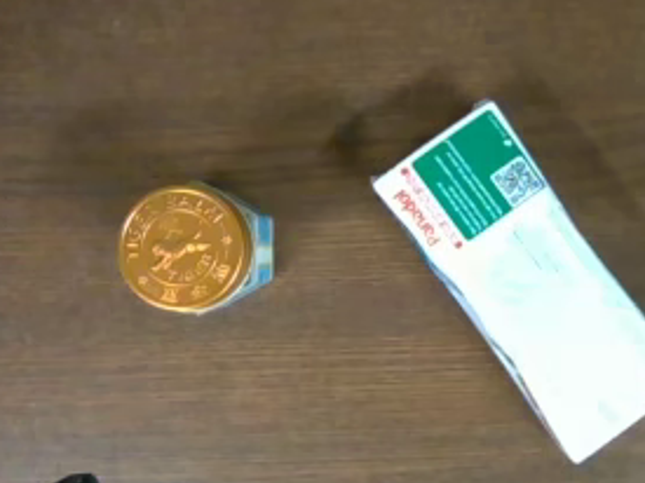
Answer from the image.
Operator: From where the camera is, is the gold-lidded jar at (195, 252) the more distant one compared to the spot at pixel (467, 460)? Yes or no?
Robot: no
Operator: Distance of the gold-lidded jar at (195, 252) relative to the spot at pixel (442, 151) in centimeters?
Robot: approx. 8.7 cm
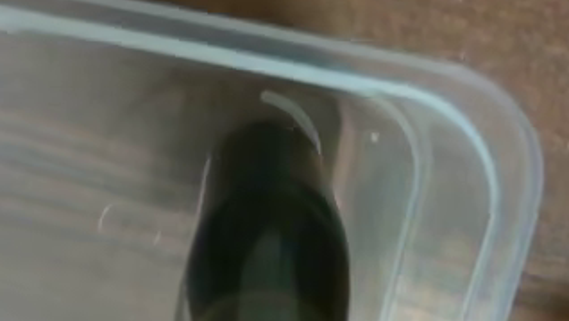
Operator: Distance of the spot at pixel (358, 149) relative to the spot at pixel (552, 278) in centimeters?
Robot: approx. 8.3 cm
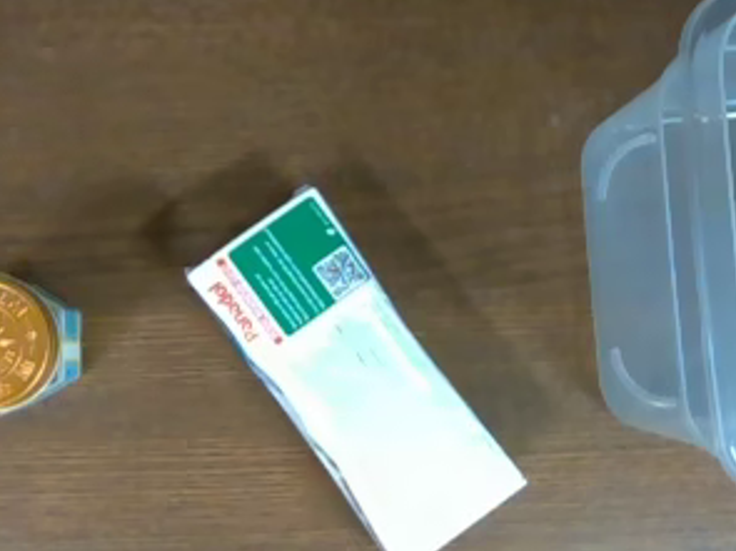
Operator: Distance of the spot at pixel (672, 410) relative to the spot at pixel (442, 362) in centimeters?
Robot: approx. 8.8 cm
